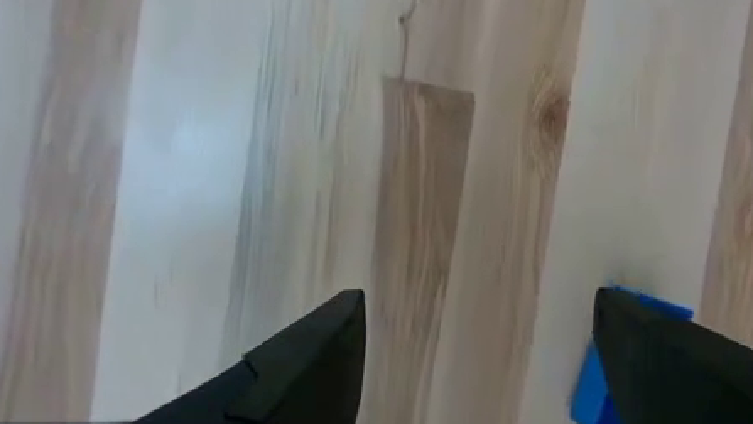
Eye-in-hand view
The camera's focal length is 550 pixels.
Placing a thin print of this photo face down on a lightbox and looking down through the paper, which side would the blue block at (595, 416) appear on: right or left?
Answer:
Left
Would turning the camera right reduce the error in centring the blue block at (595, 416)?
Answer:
Yes
